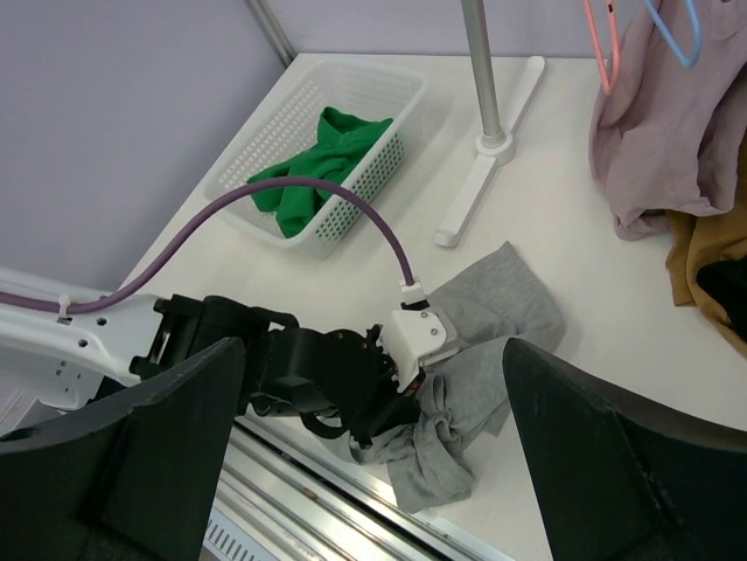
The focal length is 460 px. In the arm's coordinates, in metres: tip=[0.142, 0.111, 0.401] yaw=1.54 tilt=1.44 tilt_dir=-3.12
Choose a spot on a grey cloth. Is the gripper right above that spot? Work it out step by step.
Grey cloth: at (496, 303)
Where the gripper would land: (512, 497)
Error right in the image: about 0.015 m, ignoring height (the point only appears left of the landing spot because of the viewpoint)
Error up in the image: about 0.223 m
Image right, in the arm's axes = (cos(yaw), sin(yaw)) = (cos(1.54), sin(1.54)) = (0.031, 1.000)
Image up, in the arm's axes = (-sin(yaw), cos(yaw)) = (-1.000, 0.031)
Move = error right * image right + error up * image up = 0.015 * (0.031, 1.000) + 0.223 * (-1.000, 0.031) = (-0.223, 0.022) m
Target = tip + move = (0.142, 0.111) + (-0.223, 0.022) = (-0.081, 0.133) m
Length of the move = sqrt((-0.223)^2 + 0.022^2) = 0.224 m
Lined up (within 0.02 m)? 0.224 >= 0.02, so no
